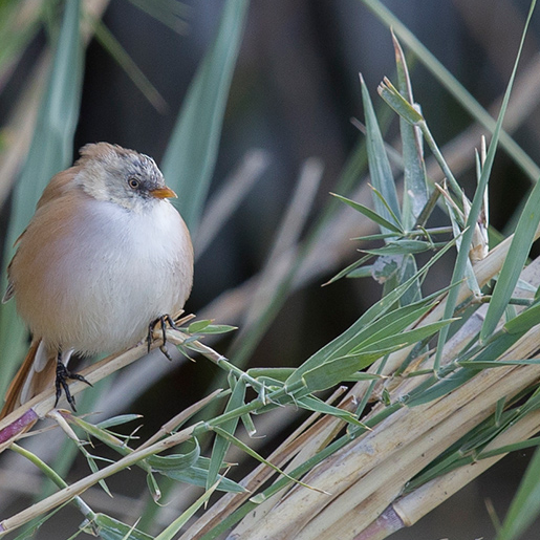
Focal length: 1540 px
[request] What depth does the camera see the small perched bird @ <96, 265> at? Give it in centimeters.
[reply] 49.3
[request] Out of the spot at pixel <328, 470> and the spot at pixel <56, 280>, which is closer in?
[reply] spot at pixel <328, 470>
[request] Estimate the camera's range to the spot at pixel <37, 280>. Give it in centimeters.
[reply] 49.8
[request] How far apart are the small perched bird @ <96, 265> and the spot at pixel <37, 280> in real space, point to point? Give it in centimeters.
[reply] 2.1
